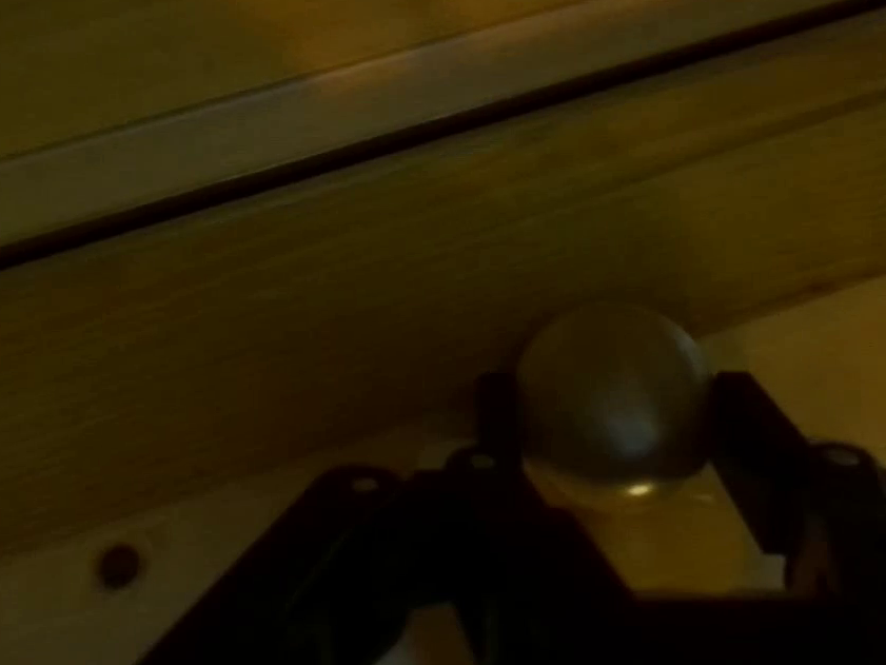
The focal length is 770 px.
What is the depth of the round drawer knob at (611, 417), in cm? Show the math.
Actual span ~ 4.2 cm
Endpoints: (606, 484), (620, 301)
Span in pixels = sqrt((620 - 606)**2 + (484 - 301)**2) = 184 px
Depth = focal length * actual span / span in pixels = 770 * 4.2 / 184 = 17.6 cm
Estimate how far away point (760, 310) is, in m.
0.192
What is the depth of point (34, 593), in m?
0.162
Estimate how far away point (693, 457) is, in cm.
16.1
